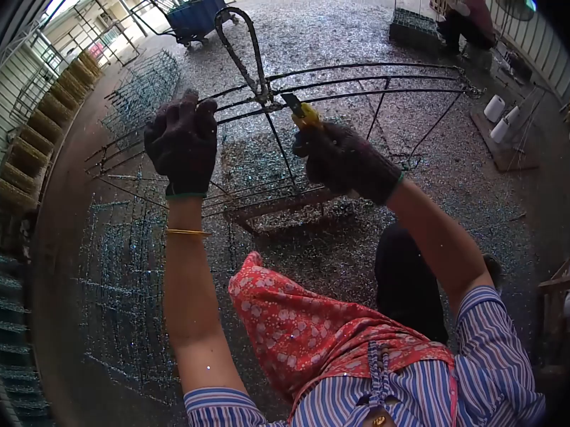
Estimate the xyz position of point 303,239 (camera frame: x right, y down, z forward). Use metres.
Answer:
(0.071, 0.102, 0.847)

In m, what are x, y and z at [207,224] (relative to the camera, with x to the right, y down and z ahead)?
(-0.358, 0.050, 0.967)

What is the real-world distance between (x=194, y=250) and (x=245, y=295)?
186mm

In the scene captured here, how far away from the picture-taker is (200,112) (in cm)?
25.1

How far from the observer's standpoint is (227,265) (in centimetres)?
87.3

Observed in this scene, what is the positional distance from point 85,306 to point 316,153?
116.3 centimetres

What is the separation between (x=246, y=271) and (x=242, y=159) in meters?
0.422

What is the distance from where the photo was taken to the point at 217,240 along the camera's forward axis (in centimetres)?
93.0

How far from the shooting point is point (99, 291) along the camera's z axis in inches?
26.77

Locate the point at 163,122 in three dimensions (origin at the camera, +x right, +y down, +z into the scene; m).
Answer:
(-0.168, -0.129, 0.254)

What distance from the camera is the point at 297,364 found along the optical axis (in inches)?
13.88

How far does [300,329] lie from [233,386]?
0.213 meters

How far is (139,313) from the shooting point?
2.047 feet

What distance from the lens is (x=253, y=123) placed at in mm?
1103

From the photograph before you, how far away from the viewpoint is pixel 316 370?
35.4cm

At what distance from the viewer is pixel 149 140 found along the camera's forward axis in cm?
26.1
